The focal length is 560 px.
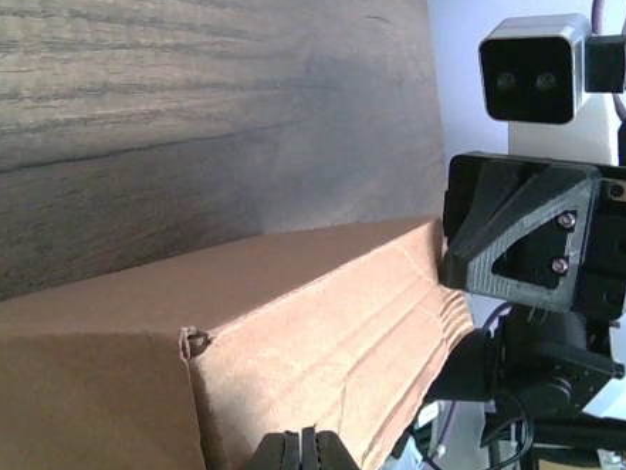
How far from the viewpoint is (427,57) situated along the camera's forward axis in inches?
25.38

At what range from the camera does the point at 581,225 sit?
0.814 feet

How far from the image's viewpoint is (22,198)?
0.159 m

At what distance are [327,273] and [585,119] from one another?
0.617 feet

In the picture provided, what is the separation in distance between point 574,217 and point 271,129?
0.154 meters

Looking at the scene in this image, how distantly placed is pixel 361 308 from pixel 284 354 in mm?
42

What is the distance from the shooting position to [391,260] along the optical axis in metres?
0.168

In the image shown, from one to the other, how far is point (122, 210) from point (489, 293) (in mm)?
147

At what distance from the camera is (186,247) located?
0.227 meters

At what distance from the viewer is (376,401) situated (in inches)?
5.71

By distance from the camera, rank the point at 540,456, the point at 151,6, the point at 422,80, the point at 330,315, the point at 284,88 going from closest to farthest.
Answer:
the point at 330,315
the point at 151,6
the point at 284,88
the point at 422,80
the point at 540,456

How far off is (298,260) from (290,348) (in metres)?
0.050

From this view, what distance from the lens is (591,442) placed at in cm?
102.2

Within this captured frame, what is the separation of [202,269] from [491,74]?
0.568 feet

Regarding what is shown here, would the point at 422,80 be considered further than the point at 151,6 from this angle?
Yes

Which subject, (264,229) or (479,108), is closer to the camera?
(264,229)

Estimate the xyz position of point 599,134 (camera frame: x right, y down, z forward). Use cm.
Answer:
(13.1, -4.6, 25.9)

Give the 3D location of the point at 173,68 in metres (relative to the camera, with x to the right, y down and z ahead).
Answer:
(-0.057, -0.067, 0.228)

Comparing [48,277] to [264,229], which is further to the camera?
[264,229]

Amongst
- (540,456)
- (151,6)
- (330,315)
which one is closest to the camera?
(330,315)

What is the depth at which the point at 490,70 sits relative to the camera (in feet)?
0.855

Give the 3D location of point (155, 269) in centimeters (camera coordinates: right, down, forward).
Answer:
(-5.1, 1.1, 17.8)

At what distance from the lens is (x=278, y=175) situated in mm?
304
